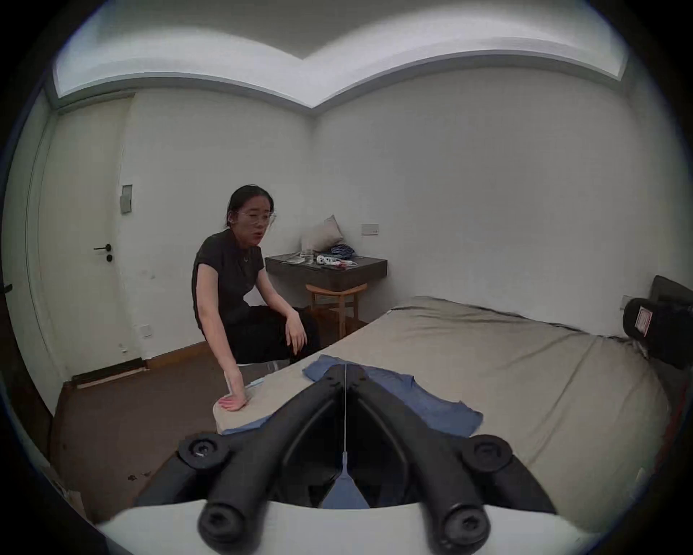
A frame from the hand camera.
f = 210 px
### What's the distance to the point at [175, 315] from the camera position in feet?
approximately 4.2 ft

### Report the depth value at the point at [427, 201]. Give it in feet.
approximately 4.5 ft

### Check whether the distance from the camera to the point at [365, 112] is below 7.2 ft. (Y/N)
Y

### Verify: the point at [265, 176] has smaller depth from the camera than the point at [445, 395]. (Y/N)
N

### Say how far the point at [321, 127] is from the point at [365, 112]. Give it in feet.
approximately 1.9 ft

